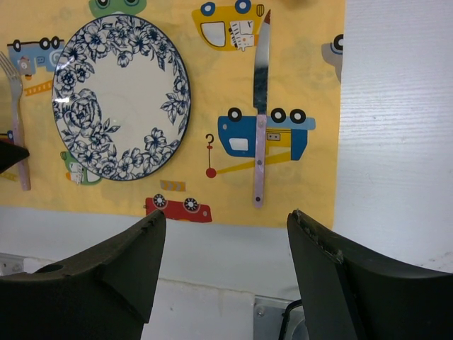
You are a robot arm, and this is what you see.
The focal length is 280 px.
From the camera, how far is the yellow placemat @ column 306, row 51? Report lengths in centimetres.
About 31.2cm from the camera.
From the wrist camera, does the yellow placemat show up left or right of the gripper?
Right, judging by the image.
